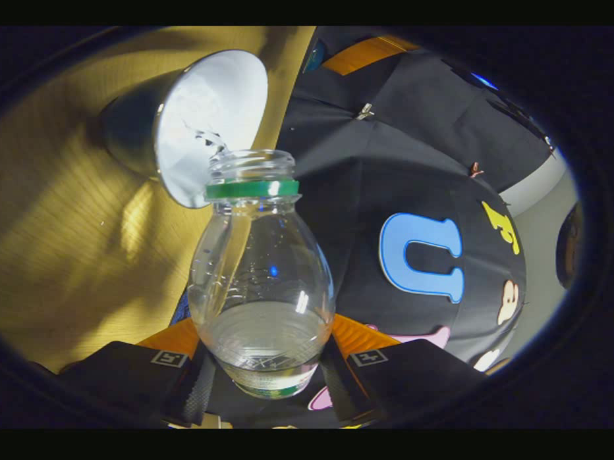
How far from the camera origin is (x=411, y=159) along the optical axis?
47.6 cm

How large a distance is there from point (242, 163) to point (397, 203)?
0.493 m

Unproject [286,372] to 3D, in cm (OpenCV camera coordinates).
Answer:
(-0.6, 8.4, 7.7)

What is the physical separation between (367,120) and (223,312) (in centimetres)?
65.3

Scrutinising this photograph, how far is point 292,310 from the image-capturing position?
2.97 inches

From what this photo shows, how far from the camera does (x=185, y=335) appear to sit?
7.9 cm

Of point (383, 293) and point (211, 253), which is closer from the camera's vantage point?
point (211, 253)

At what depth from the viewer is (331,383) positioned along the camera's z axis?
7.0 cm

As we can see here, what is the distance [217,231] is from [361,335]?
100mm

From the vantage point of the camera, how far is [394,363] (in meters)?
0.060

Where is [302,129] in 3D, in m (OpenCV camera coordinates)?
(0.003, -0.351, 0.535)

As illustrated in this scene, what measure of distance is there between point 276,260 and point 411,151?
0.595 meters

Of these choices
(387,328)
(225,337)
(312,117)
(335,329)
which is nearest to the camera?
(225,337)

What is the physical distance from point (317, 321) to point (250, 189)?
7.1 centimetres

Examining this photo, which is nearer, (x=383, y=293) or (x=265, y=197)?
(x=265, y=197)

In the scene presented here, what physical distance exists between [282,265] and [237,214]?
0.029 meters

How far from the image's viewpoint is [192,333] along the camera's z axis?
0.084 m

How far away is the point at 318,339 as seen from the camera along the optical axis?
8.5 centimetres

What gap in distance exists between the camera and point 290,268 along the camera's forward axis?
3.06 inches

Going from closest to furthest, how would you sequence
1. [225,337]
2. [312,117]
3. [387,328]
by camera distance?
[225,337]
[387,328]
[312,117]

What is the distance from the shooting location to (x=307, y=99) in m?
0.538

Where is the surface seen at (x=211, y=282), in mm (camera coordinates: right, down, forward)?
(-38, 24, 71)
